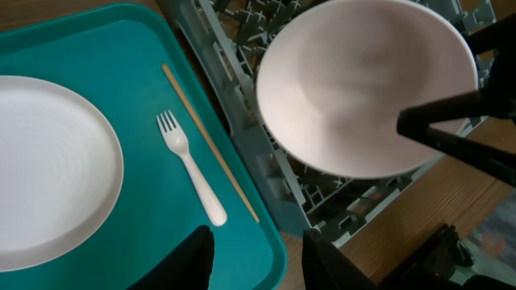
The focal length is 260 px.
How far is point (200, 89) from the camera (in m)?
0.329
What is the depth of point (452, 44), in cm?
15.6
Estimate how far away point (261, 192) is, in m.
0.350
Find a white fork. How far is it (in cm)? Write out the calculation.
Position in the image: (176, 140)
Edges: (162, 113), (220, 225)
Apparent size = sqrt((220 - 162)**2 + (225 - 113)**2) = 126 px
Actual size ~ 16.0 cm
Depth = focal length * actual size / apparent size = 260 * 16.0 / 126 = 33.0 cm
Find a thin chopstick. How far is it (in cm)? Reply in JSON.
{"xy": [174, 83], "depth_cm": 32.7}
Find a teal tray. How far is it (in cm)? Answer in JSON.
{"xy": [97, 51], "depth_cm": 30.0}
